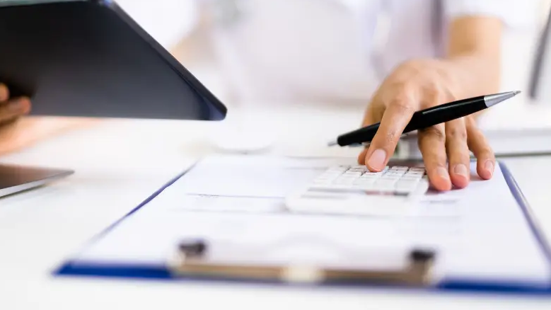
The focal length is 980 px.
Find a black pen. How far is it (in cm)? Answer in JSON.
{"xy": [428, 117], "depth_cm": 61.1}
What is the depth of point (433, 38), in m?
1.03
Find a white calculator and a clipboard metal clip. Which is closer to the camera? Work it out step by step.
White calculator: pixel (362, 190), depth ≈ 55.9 cm
Clipboard metal clip: pixel (302, 273), depth ≈ 47.7 cm
Compare the depths: 47.7 < 55.9
Answer: clipboard metal clip
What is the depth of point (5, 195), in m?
0.60
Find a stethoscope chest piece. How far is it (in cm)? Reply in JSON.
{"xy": [231, 2], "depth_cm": 104.7}
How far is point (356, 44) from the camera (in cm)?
100.3
